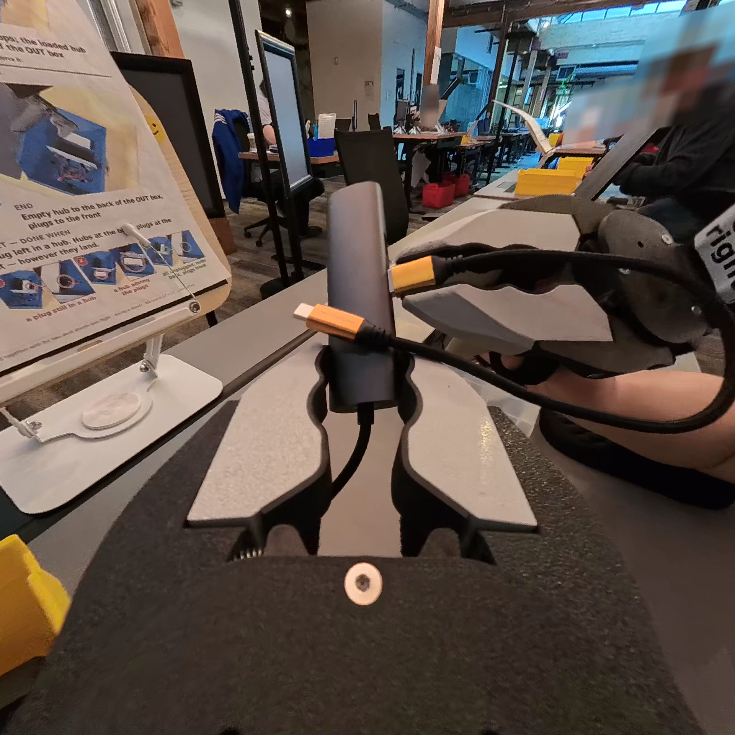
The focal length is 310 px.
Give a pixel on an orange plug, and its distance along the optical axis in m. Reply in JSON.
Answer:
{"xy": [411, 274], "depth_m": 0.128}

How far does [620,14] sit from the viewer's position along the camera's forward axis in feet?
15.242

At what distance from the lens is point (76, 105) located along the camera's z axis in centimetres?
27.0

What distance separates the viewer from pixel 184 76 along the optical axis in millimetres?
664

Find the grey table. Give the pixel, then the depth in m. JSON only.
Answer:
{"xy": [676, 557], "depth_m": 0.275}

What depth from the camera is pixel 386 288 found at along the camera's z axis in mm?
131

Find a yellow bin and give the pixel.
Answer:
(23, 596)

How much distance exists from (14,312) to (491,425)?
35.5cm

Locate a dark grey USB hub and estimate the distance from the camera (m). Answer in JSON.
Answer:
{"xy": [356, 254], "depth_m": 0.135}

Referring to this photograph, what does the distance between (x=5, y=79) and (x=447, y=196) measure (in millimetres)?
5027

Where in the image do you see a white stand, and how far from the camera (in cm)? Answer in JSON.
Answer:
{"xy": [119, 417], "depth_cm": 37.9}

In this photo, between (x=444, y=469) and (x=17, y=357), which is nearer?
(x=444, y=469)

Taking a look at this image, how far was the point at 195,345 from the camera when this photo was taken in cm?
52.4

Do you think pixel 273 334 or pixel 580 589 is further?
pixel 273 334

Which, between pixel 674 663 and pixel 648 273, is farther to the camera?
pixel 674 663

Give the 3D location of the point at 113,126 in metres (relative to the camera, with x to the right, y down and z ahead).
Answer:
(-0.240, -0.227, 0.291)

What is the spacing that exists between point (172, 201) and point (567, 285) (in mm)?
385

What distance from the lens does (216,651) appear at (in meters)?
0.042

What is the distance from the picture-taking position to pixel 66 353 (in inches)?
10.37

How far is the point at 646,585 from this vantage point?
0.257m

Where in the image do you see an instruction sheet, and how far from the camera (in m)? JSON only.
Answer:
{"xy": [79, 199], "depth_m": 0.273}

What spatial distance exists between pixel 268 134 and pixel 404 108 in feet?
8.212

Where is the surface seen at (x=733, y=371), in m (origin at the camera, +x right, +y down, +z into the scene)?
(0.145, 0.001, 0.122)
